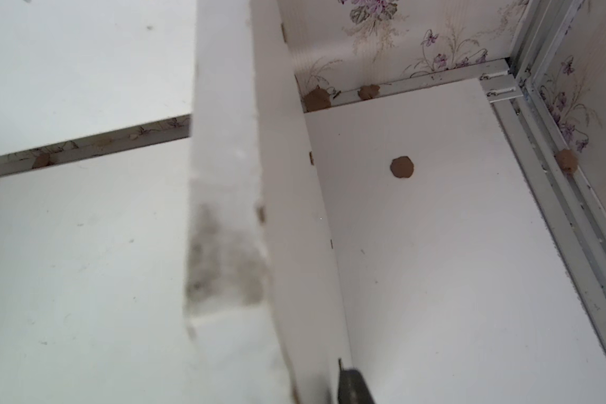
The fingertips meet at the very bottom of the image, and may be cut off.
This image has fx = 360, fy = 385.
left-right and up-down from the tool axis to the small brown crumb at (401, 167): 123 mm to the right; 95 mm down.
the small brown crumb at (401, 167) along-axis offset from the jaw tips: 357 mm.
